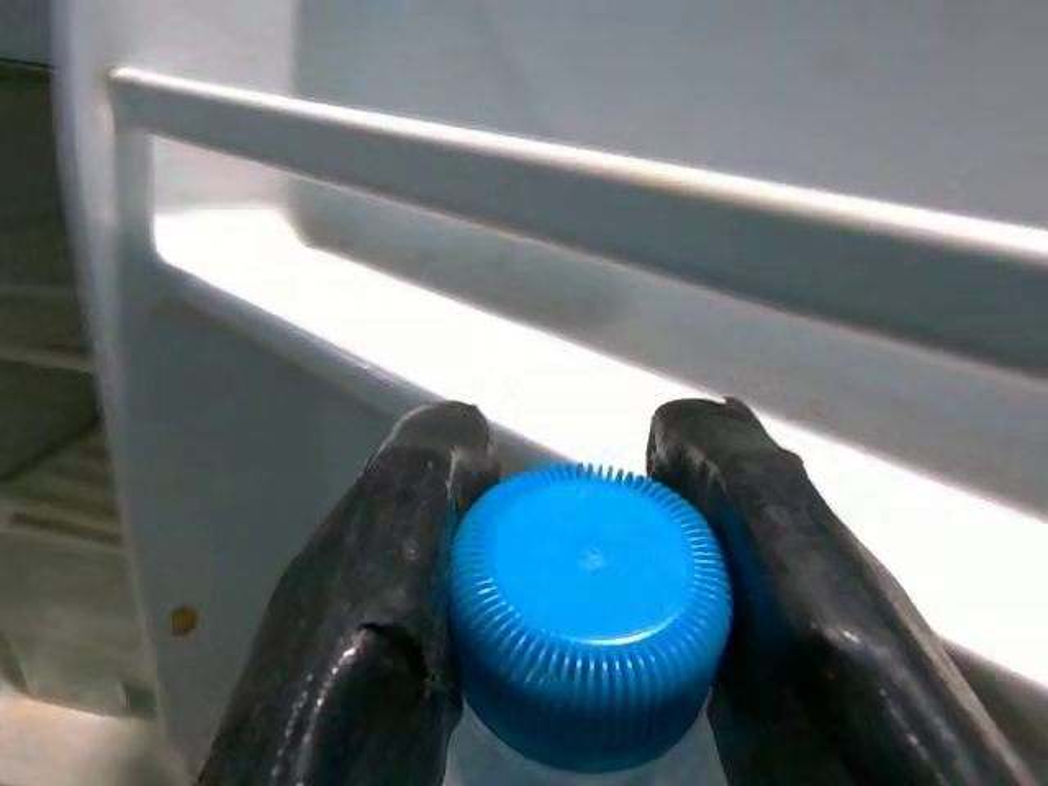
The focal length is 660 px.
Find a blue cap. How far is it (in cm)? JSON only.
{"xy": [588, 608], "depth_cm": 6.3}
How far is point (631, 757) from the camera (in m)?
0.06
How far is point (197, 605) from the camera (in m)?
0.27
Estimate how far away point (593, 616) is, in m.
0.06
